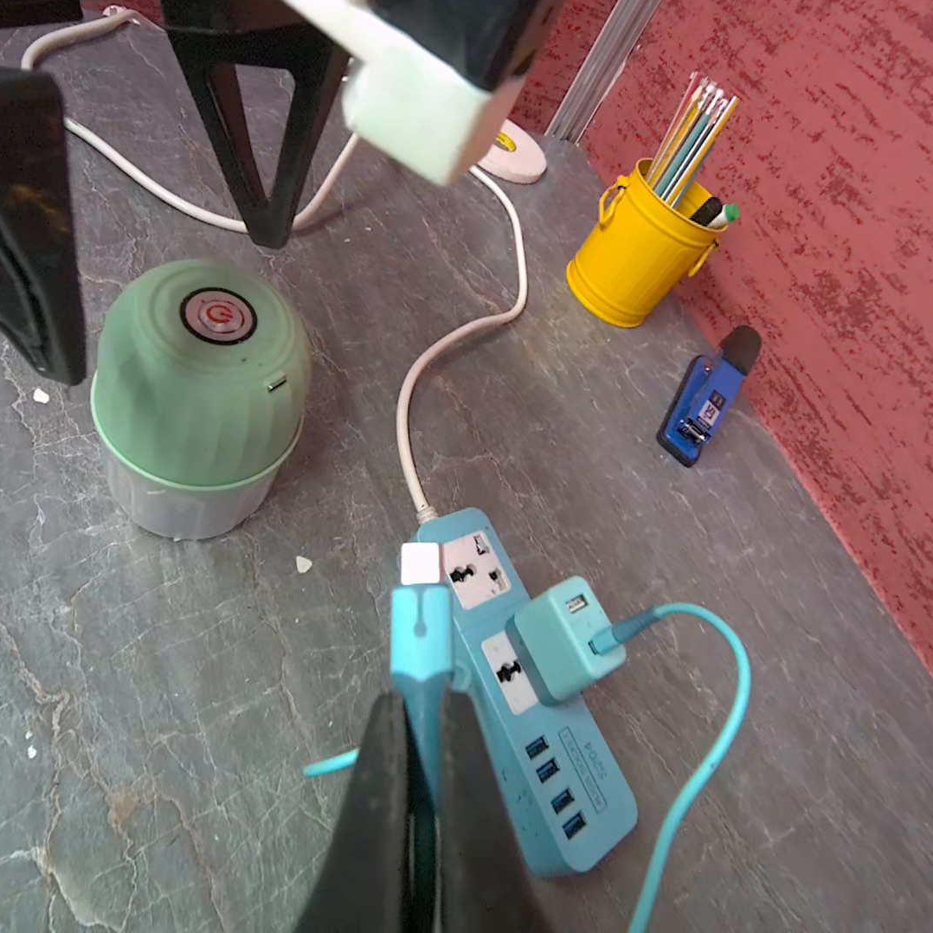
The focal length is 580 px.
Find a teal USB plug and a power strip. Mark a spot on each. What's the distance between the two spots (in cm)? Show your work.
Teal USB plug: at (556, 624), depth ~ 26.3 cm
Power strip: at (573, 812), depth ~ 25.9 cm
Gap across the image ~ 7.7 cm
Depth gap = 26.3 - 25.9 = 0.4 cm
Straight-line distance = sqrt(gap across the image**2 + depth gap**2) = sqrt(7.7**2 + 0.4**2) = 7.7 cm
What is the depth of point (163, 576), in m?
0.277
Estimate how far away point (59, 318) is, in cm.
13.9
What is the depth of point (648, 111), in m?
0.728
